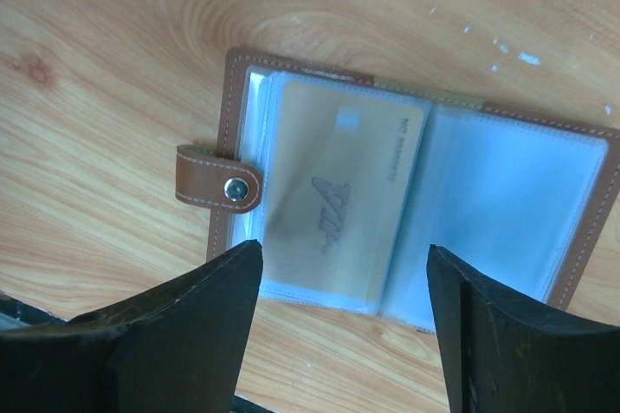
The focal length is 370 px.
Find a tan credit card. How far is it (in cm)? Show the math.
Position in the image: (349, 133)
Endpoints: (313, 289), (356, 91)
Apparent size = √((356 − 313)² + (289 − 91)²) = 203 px
Real size ≈ 8.5 cm
Distance from the camera = focal length × real size ÷ apparent size = 370 × 8.5 ÷ 203 = 15.5 cm
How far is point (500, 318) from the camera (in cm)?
7.4
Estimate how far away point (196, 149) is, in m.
0.154
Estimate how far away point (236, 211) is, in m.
0.153
